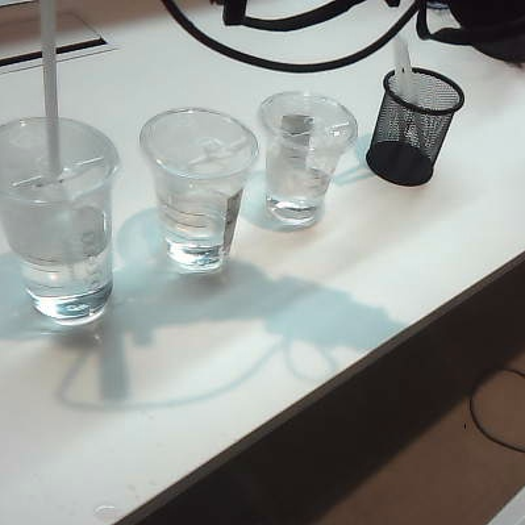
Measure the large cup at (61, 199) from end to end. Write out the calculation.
True size ≈ 15.3 cm
Opposite edges: (24, 119), (107, 297)
Apparent size = √((107 - 24)² + (297 - 119)²) = 196 px
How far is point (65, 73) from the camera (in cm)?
73.9
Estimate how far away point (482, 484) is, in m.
1.253
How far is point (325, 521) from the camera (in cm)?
114.5
